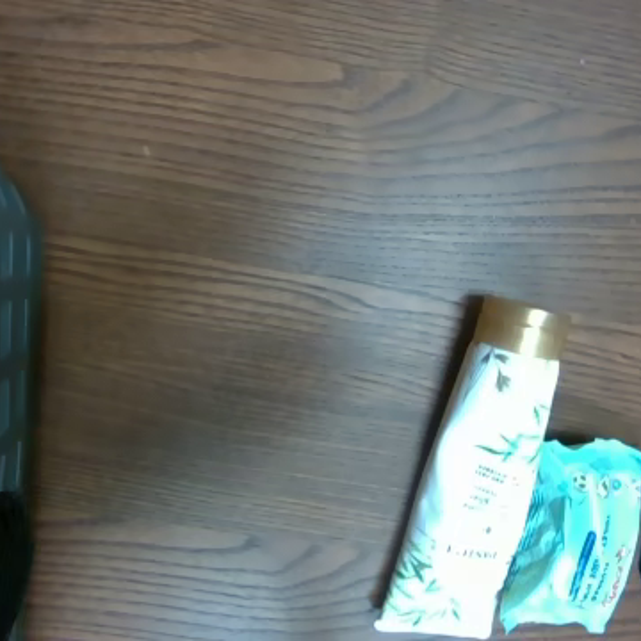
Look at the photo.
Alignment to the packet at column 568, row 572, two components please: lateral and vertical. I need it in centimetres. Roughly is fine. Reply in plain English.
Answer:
14 centimeters to the right and 20 centimeters down, roughly.
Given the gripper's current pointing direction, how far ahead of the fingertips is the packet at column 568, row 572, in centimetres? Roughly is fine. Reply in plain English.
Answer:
Still 16 centimeters.
